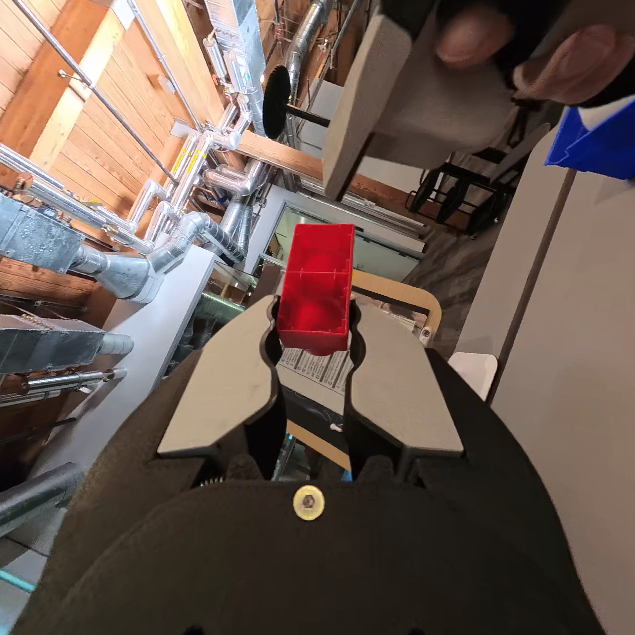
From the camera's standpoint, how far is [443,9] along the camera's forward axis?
0.085 meters

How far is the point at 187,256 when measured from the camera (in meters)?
2.876

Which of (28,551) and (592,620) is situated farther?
(28,551)

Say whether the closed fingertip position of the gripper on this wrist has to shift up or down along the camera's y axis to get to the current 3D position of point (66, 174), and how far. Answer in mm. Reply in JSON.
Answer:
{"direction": "up", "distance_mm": 1172}

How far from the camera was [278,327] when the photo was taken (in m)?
0.115

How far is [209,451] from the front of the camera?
62 millimetres

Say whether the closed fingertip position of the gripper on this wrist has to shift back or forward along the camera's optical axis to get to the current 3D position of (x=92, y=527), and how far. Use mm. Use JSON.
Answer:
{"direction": "back", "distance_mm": 95}

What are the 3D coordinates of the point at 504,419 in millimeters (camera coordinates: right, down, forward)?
(278, 152, 396)

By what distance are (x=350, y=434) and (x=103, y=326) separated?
3.553 metres

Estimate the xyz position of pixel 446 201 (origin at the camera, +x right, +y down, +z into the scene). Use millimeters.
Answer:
(1208, -1087, 2499)

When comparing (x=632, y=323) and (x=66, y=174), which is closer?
(x=632, y=323)

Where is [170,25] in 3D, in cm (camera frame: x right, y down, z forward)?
(-107.1, -212.3, 194.0)

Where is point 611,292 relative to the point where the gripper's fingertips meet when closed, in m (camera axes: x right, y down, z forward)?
(0.354, -0.022, 0.176)

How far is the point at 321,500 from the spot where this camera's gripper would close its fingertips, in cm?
10.3

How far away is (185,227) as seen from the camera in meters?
2.671

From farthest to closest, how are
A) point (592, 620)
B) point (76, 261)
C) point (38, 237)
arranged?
point (76, 261), point (38, 237), point (592, 620)

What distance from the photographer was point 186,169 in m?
2.684

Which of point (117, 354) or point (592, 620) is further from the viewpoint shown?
point (117, 354)

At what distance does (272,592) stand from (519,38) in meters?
0.166

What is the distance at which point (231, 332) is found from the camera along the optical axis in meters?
0.100

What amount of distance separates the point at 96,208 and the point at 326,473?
496.9 cm

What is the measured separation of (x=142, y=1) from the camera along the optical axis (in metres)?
1.831

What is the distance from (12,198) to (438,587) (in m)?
2.310

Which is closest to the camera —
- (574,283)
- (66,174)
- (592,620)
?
(592,620)

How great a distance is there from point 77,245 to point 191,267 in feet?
3.432

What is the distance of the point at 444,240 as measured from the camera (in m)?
3.518

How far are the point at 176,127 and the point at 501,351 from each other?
151.06 inches
